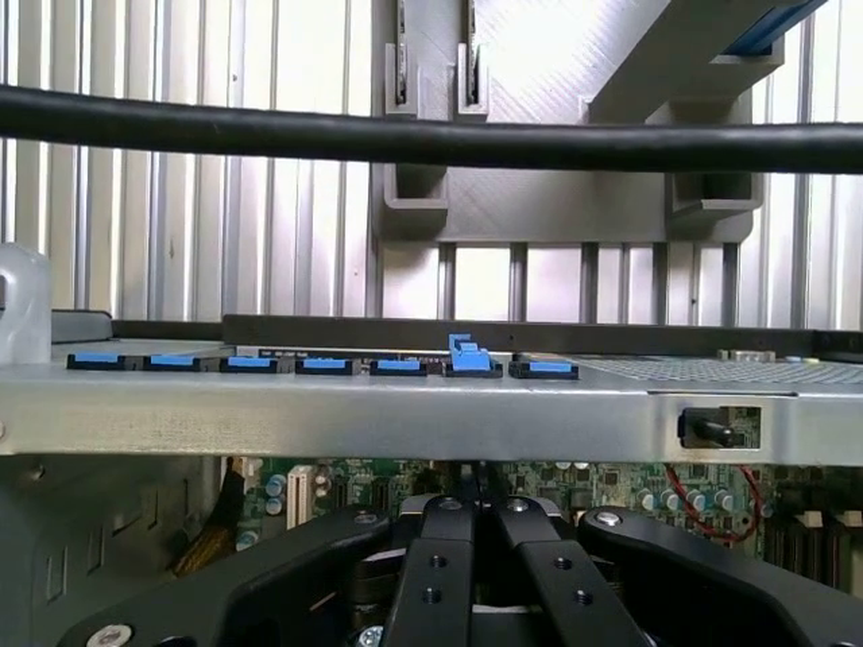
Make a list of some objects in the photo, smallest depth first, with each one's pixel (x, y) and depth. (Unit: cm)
- silver metal server chassis: [51, 409], 11.8 cm
- black connector: [697, 427], 12.0 cm
- black connector: [157, 363], 13.6 cm
- black connector: [85, 360], 13.6 cm
- blue plastic latch: [97, 357], 13.8 cm
- blue plastic latch: [335, 364], 13.9 cm
- blue plastic latch: [237, 361], 13.9 cm
- black connector: [530, 368], 14.2 cm
- white plastic part: [26, 320], 14.8 cm
- green circuit board: [724, 500], 26.7 cm
- black connector: [340, 489], 26.8 cm
- black connector: [379, 485], 26.9 cm

